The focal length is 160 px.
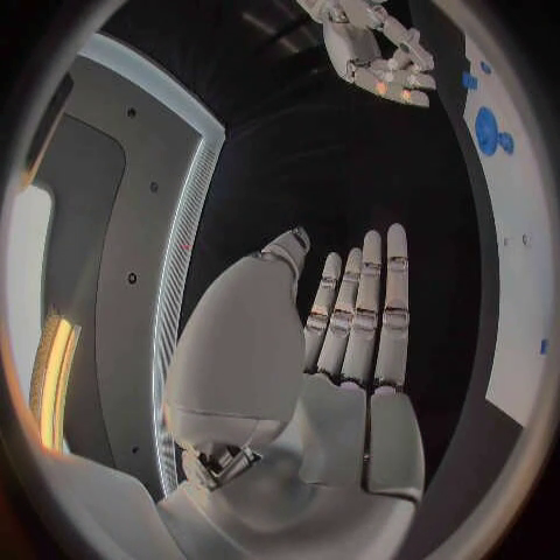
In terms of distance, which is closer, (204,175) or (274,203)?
(274,203)

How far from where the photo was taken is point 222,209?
0.977 metres

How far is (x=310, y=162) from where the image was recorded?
0.667m

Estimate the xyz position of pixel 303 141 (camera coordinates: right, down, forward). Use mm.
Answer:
(110, -583, 717)

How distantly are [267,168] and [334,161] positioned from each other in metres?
0.388

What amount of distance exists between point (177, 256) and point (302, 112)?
1.146 metres

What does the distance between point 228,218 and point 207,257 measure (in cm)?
24.1

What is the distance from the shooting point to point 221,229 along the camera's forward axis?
3.054 ft

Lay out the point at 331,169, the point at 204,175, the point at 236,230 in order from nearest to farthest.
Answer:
the point at 331,169, the point at 236,230, the point at 204,175

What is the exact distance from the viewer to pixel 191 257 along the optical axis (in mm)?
1073

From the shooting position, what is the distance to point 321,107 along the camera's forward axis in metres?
0.690

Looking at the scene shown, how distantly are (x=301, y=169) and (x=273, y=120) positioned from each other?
53.9 centimetres

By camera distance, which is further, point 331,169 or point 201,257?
point 201,257

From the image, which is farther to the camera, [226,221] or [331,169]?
[226,221]

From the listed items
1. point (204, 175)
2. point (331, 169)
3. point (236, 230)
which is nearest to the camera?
point (331, 169)

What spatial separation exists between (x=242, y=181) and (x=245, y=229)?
0.319m

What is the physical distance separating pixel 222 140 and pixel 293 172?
105.5 cm

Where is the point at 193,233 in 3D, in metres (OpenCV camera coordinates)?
(-0.680, -0.279, 1.075)

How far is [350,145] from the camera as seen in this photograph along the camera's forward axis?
567mm

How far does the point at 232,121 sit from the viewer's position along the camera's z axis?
1.263 meters

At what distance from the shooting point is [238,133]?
1135 mm

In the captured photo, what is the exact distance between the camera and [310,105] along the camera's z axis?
0.738 m

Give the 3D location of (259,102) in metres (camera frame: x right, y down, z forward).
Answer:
(-0.201, -1.221, 1.029)
